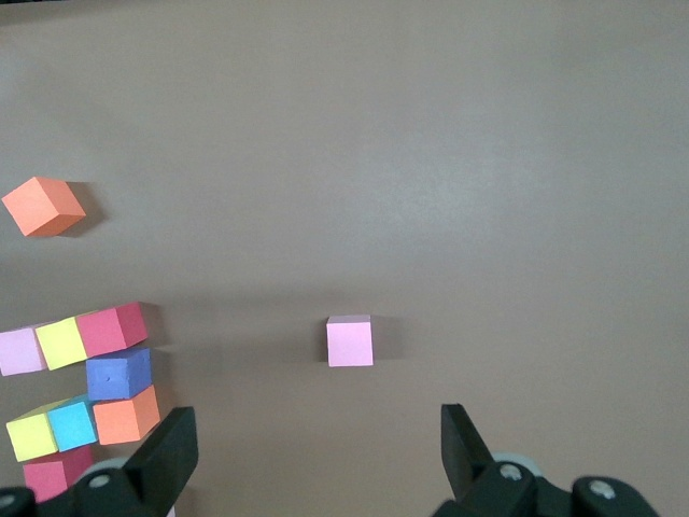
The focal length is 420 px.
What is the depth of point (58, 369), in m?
0.651
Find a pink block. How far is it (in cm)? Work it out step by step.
Pixel: (350, 341)
Edges: (327, 342), (371, 339)
Apparent span = sqrt((371 - 327)**2 + (342 - 339)**2) = 44 px
Real span ~ 5.9 cm
Distance from the camera = focal length * real span / apparent span = 420 * 5.9 / 44 = 56.3 cm
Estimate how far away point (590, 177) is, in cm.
59.0
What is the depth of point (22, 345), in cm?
59.0
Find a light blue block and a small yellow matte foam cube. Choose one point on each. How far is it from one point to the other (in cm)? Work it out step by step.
Light blue block: at (72, 422), depth ~ 59.0 cm
Small yellow matte foam cube: at (29, 431), depth ~ 59.0 cm
Difference across the image ~ 6.2 cm
Depth difference = 59.0 - 59.0 = 0.0 cm
Distance = sqrt(difference across the image**2 + depth difference**2) = sqrt(6.2**2 + 0.0**2) = 6.2 cm
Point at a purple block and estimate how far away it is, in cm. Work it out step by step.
Pixel: (19, 349)
Edges: (15, 329), (24, 371)
Apparent span = sqrt((24 - 15)**2 + (371 - 329)**2) = 43 px
Real span ~ 6.2 cm
Distance from the camera = focal length * real span / apparent span = 420 * 6.2 / 43 = 60.6 cm
